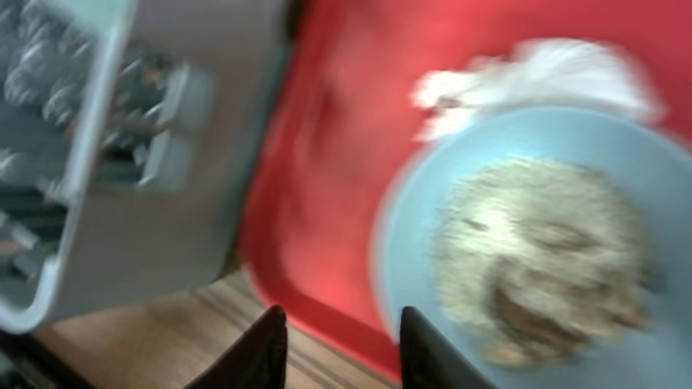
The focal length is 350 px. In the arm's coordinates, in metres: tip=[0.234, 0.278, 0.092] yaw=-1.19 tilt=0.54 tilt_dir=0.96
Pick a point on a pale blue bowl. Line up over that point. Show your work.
Pale blue bowl: pixel (573, 135)
Going straight down, the gripper lands at: (394, 268)
Error right in the image ≈ 0.076 m
Error up in the image ≈ 0.061 m
Image right, in the arm's axes = (cos(yaw), sin(yaw)) = (cos(-1.19), sin(-1.19)) = (0.372, -0.928)
Image up, in the arm's axes = (-sin(yaw), cos(yaw)) = (0.928, 0.372)
Move = error right × image right + error up × image up = 0.076 × (0.372, -0.928) + 0.061 × (0.928, 0.372) = (0.085, -0.048) m
Target = tip + move = (0.234, 0.278) + (0.085, -0.048) = (0.319, 0.230) m
Distance to move = √(0.085² + (-0.048)²) = 0.098 m
Lined up before the move (within 0.02 m)? 0.098 ≥ 0.02, so no
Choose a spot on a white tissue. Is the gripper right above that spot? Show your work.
White tissue: pixel (563, 71)
Going straight down, the gripper lands at: (394, 268)
Error right in the image ≈ 0.069 m
Error up in the image ≈ 0.082 m
Image right, in the arm's axes = (cos(yaw), sin(yaw)) = (cos(-1.19), sin(-1.19)) = (0.372, -0.928)
Image up, in the arm's axes = (-sin(yaw), cos(yaw)) = (0.928, 0.372)
Move = error right × image right + error up × image up = 0.069 × (0.372, -0.928) + 0.082 × (0.928, 0.372) = (0.102, -0.034) m
Target = tip + move = (0.234, 0.278) + (0.102, -0.034) = (0.336, 0.244) m
Distance to move = √(0.102² + (-0.034)²) = 0.108 m
Lined up (within 0.02 m)? 0.108 ≥ 0.02, so no
